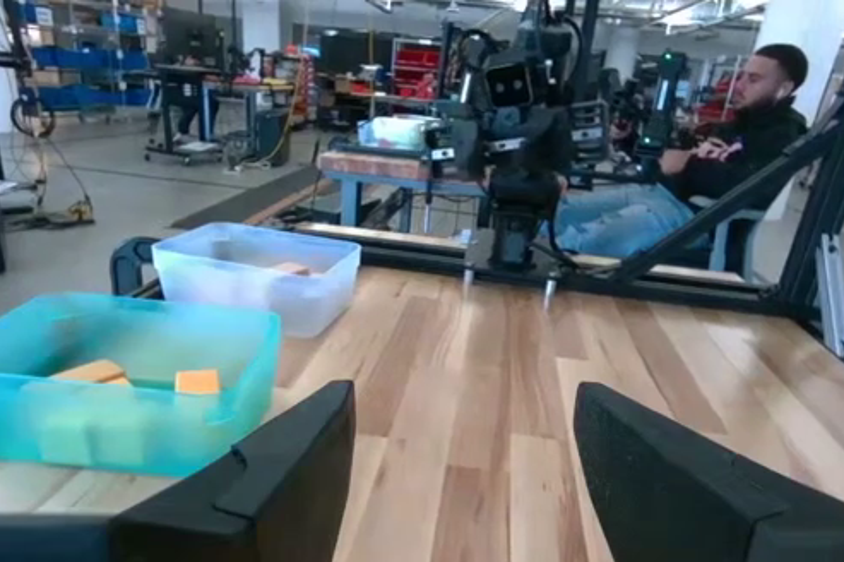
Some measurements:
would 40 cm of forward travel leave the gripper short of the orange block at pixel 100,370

No

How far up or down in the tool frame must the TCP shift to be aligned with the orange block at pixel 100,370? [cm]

The TCP, moving up or down in the end effector's frame to center on the orange block at pixel 100,370, needs to go 12.9 cm down.

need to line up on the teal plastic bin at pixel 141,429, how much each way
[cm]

Lining up the fingers on the teal plastic bin at pixel 141,429 means moving them 17.8 cm to the left and 11.9 cm down.

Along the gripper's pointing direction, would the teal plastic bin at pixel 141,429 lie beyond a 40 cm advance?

No

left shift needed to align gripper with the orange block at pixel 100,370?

Yes

